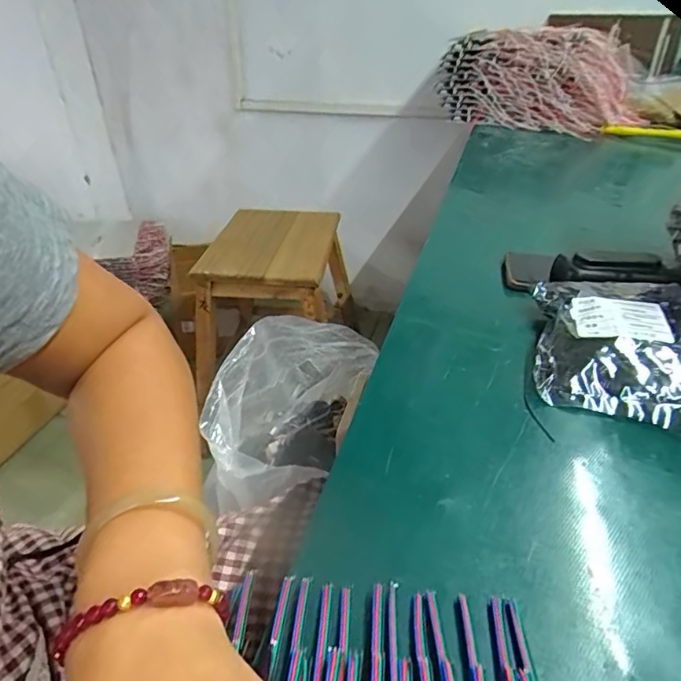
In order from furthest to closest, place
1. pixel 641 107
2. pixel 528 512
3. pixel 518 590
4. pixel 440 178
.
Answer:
pixel 440 178, pixel 641 107, pixel 528 512, pixel 518 590

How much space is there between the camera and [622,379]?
371 millimetres

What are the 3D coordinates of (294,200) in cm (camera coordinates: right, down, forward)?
(-15.4, -46.7, 166.1)

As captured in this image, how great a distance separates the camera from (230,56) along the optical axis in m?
1.43

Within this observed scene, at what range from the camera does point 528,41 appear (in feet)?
3.09

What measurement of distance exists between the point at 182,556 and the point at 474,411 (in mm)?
230

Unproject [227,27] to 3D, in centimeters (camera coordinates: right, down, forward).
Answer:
(-31.4, -87.0, 138.3)

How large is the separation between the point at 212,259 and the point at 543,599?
4.038 feet

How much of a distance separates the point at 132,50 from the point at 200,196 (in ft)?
1.55

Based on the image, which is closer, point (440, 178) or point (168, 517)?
point (168, 517)

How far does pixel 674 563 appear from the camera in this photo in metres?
0.27

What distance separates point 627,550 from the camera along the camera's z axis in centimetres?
27.6

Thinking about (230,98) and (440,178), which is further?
(230,98)

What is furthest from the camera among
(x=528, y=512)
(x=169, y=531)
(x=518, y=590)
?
(x=528, y=512)

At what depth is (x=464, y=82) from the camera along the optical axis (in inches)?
41.24

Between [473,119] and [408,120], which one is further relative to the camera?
[408,120]

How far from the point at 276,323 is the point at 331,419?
14.6 cm

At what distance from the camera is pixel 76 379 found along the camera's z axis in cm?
30.9

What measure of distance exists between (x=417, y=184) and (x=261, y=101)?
21.27 inches

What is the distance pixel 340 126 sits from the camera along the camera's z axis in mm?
1401

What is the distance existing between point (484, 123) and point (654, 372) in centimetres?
86.0

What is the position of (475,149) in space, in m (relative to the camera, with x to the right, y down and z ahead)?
(0.274, -0.387, 1.008)

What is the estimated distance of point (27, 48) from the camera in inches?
59.28
